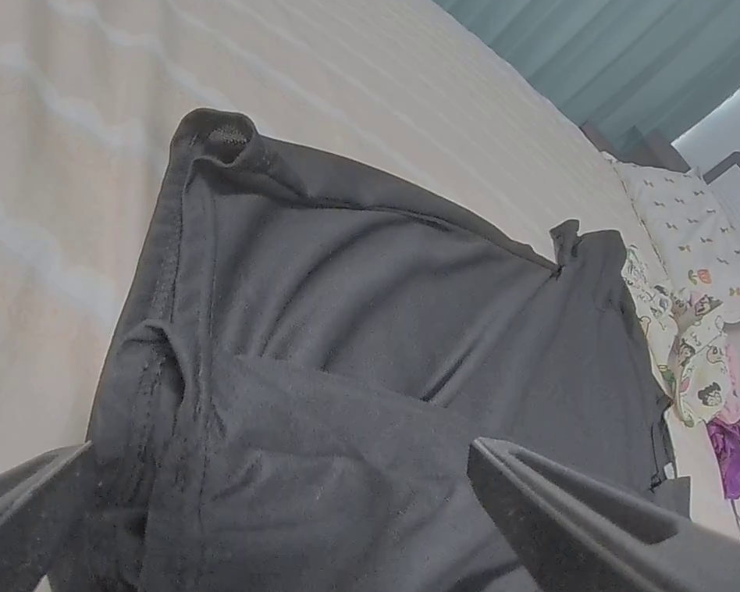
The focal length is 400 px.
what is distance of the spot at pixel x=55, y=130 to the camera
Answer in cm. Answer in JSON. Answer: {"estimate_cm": 13.8}
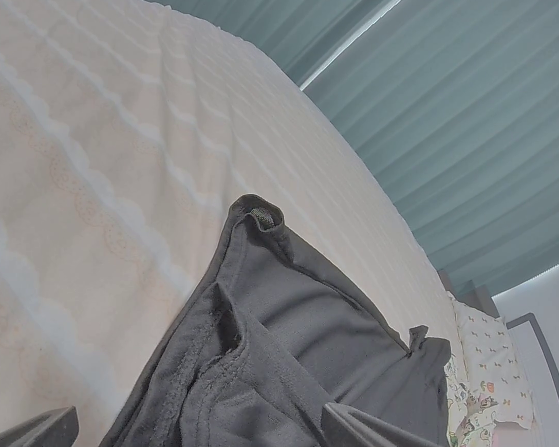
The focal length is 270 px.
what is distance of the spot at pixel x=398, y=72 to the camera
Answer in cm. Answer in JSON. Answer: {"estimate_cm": 138.9}
